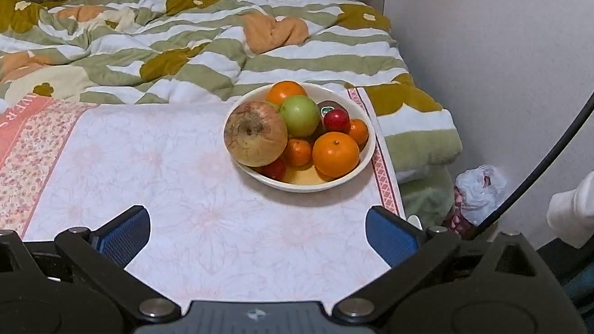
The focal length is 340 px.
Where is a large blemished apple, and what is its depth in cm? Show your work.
Pixel: (256, 134)
Endpoints: (240, 104), (270, 163)
Span in pixels = √((270 - 240)² + (163 - 104)²) = 66 px
Real span ≈ 7.3 cm
Depth = focal length × real span / span in pixels = 340 × 7.3 / 66 = 37.6 cm
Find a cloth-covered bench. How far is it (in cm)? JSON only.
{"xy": [178, 195], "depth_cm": 40.6}
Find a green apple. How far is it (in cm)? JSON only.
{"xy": [299, 116], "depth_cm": 41.5}
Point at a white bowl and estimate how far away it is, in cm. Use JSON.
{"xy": [367, 155], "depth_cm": 40.7}
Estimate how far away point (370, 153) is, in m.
0.407
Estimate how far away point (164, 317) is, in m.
0.055
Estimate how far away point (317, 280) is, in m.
0.323
